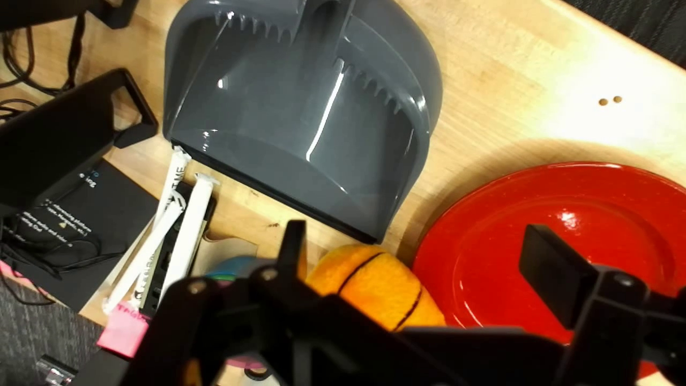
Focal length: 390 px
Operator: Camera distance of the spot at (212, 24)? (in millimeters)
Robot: about 314 millimeters
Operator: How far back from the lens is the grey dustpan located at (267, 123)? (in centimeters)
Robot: about 35.4 centimeters
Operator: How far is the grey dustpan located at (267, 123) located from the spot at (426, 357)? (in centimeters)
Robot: about 30.6 centimeters
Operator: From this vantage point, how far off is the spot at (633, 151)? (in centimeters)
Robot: about 31.1 centimeters
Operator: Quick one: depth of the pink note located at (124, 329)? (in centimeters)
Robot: about 54.2 centimeters
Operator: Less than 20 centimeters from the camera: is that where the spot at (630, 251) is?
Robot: no
